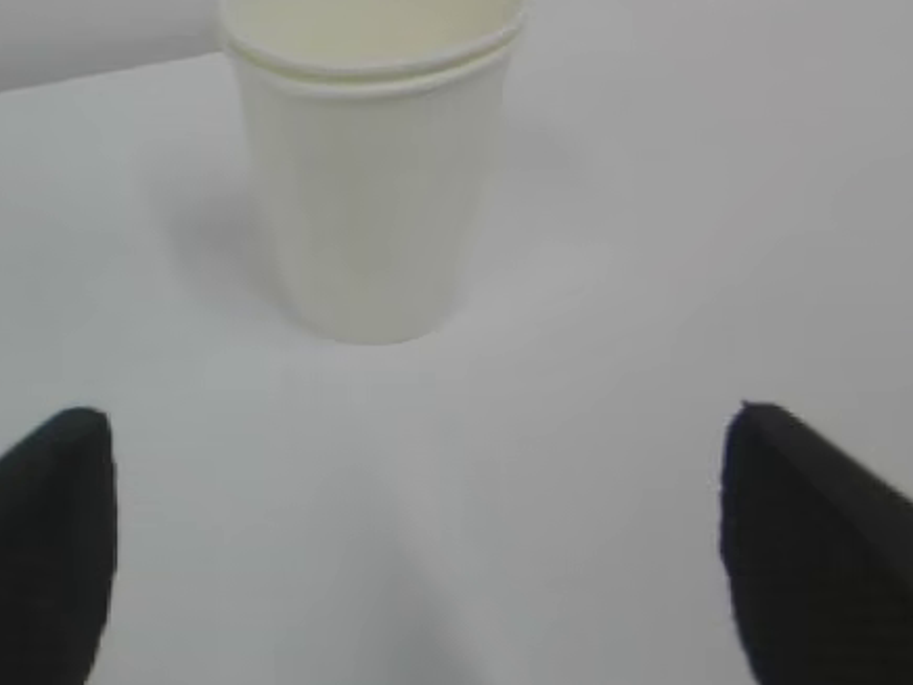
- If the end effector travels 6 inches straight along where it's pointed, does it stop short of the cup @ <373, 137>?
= No.
